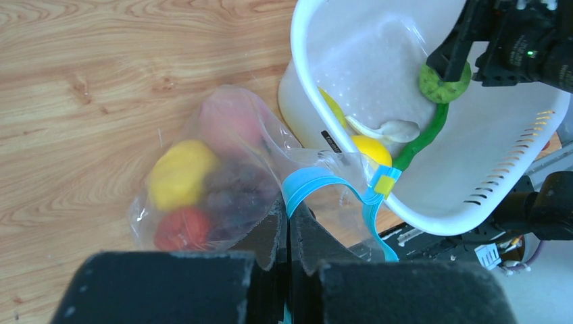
(1) From the camera's viewpoint, is the spot at pixel 538,68 closer in than the spot at pixel 371,83?
a) Yes b) No
Solution: a
(2) From the camera's viewpoint, is the spot at pixel 257,252 closer in than the spot at pixel 219,163?
a) No b) Yes
Solution: b
(3) From the camera's viewpoint, is the spot at pixel 222,281 closer in than the spot at pixel 389,120?
a) No b) Yes
Solution: b
